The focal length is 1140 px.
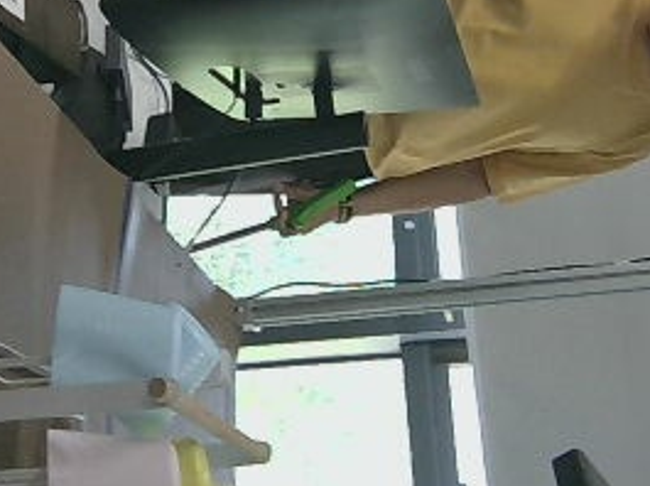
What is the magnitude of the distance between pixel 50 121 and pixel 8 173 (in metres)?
0.10

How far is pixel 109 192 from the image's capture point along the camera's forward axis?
1106 mm

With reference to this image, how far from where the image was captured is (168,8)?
1.04 metres

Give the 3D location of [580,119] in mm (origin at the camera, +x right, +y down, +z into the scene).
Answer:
(382, -188, 1754)

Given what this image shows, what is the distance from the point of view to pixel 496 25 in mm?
1681

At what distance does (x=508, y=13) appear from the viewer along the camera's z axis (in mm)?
1678

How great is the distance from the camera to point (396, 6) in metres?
1.05

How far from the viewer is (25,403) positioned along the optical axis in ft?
2.42

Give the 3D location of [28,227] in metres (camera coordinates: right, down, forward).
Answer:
(-0.246, -0.013, 0.930)

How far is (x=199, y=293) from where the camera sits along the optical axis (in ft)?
4.46

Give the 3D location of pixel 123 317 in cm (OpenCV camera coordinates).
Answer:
(-13.6, 5.1, 76.6)

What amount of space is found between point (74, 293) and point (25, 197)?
0.19 m

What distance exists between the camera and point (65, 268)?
0.99 meters

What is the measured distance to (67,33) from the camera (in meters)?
1.14
